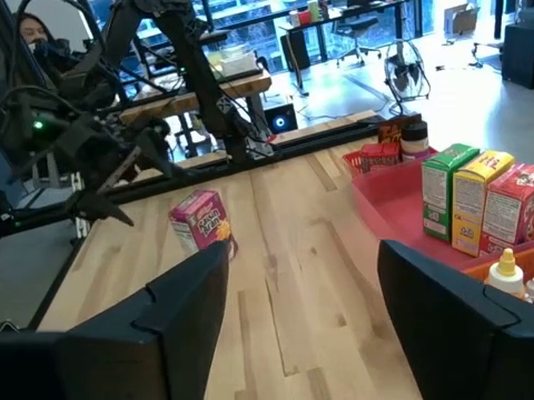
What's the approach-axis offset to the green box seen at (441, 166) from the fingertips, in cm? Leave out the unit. 35.9
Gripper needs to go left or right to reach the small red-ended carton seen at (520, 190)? right
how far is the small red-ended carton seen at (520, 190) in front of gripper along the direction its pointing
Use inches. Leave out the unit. 10.7
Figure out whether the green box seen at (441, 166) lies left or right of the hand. right
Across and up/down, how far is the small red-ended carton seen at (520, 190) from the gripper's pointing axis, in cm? right 25.3; down 7.4
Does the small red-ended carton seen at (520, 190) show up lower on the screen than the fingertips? no
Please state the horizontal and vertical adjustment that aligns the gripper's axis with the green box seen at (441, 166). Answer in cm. right 20.3; down 7.1
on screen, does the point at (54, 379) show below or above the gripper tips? below
